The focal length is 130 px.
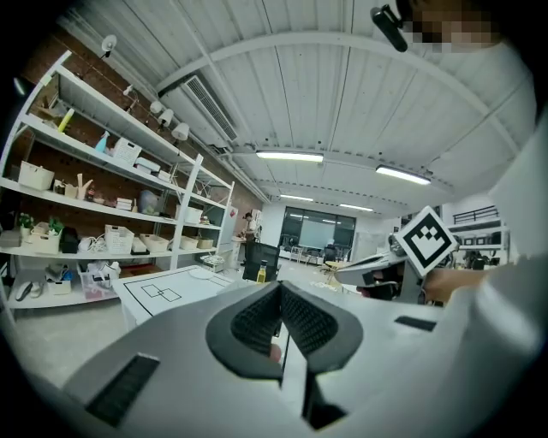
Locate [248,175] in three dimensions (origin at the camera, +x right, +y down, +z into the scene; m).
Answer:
(-0.971, -1.536, 4.443)

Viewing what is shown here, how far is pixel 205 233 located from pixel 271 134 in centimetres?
247.6

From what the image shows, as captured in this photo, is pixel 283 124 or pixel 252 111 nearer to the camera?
pixel 252 111

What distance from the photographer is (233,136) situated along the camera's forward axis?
2.075 meters

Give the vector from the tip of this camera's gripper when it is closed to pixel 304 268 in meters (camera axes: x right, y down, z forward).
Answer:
(1.105, 1.894, 4.705)

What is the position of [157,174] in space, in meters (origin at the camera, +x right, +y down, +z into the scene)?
(-1.318, -0.500, 1.107)

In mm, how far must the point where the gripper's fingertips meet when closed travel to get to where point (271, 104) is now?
2282

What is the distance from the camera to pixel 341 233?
16.287ft

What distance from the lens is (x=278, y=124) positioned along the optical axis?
195.6 cm

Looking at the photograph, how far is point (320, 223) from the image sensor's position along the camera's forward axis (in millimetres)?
5147

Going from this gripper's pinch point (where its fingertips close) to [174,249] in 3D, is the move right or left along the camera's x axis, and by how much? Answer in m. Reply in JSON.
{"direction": "left", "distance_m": 1.402}

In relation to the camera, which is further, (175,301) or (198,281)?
(198,281)

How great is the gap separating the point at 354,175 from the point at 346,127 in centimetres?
159.4

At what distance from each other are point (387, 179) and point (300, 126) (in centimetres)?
253.9

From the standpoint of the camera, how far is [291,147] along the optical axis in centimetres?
252.2

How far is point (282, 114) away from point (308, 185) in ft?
9.025

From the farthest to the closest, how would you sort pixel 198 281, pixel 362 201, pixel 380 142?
pixel 362 201 > pixel 380 142 > pixel 198 281

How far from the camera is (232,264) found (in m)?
3.376

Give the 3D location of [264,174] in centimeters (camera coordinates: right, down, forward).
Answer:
(-39.1, -145.8, 416.5)

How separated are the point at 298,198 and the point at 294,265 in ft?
8.712

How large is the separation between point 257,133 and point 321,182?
95.29 inches

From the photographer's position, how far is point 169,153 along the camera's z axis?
4.309 feet

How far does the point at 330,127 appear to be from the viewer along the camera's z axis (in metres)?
1.749

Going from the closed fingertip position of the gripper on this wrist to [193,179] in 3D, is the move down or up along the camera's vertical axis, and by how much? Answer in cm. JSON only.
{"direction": "up", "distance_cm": 62.1}

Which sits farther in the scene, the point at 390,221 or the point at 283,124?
the point at 390,221

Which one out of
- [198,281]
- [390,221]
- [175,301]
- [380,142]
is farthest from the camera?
[390,221]

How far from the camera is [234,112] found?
69.69 inches
